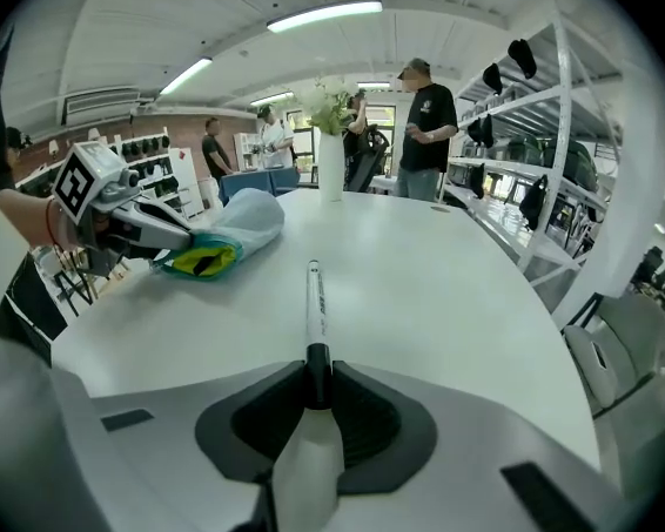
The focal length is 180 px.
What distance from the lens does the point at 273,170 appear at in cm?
175.3

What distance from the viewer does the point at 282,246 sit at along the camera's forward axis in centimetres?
25.9

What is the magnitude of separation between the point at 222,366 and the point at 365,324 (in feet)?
0.38

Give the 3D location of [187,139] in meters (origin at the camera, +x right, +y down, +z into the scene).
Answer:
(-3.438, -3.159, 3.006)

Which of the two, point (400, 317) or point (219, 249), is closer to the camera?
point (400, 317)

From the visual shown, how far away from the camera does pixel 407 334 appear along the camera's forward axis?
13.3cm

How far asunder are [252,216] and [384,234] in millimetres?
221

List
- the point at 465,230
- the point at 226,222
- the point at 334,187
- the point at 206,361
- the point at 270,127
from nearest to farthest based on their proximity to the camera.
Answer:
the point at 206,361 → the point at 226,222 → the point at 465,230 → the point at 334,187 → the point at 270,127

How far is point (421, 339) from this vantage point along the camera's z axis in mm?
128

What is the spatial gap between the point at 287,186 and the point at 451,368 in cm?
225.7

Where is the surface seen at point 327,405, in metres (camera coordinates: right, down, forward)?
(-0.002, 0.084, 0.089)

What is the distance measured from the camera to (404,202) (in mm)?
515

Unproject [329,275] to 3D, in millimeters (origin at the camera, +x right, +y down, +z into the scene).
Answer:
(-3, 11, 199)

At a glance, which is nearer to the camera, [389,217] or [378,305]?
[378,305]

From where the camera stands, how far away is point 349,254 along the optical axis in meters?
0.24

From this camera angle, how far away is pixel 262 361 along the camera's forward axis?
0.11 m

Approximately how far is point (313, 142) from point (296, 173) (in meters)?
3.94

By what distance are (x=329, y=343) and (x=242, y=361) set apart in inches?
2.58

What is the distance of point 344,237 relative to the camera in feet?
0.94

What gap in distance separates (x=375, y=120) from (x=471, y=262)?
18.769 feet

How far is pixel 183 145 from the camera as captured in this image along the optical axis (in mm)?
2976

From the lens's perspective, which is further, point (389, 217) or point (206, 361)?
point (389, 217)

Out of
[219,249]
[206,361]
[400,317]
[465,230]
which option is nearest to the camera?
[206,361]
